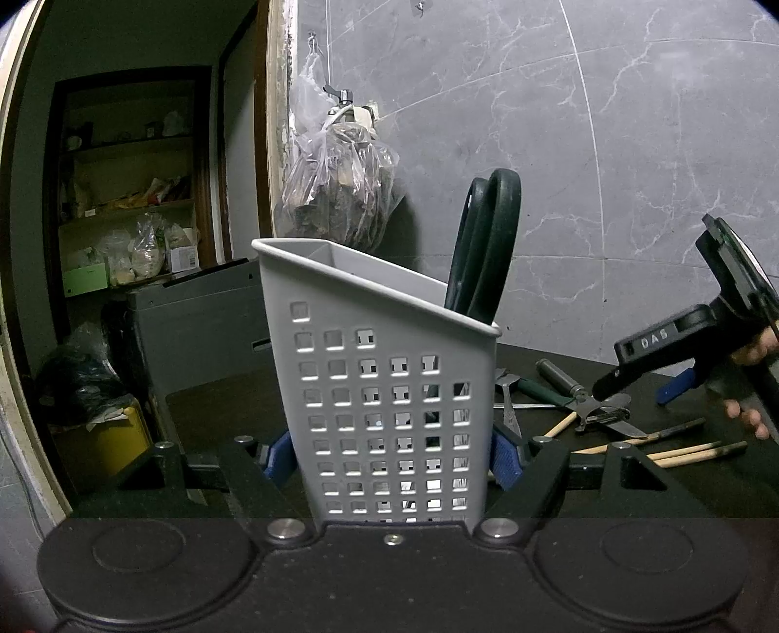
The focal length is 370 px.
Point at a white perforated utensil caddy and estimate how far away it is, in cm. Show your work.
Location: (388, 377)
Opposite edges: (278, 377), (493, 391)
Span in pixels = sqrt((493 - 278)^2 + (391 - 377)^2) = 215 px
Real span: about 6.4 cm
Depth = focal length * real span / span in pixels = 370 * 6.4 / 215 = 11.0 cm
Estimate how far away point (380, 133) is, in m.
0.671
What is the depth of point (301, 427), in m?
0.109
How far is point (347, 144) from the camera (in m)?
0.547
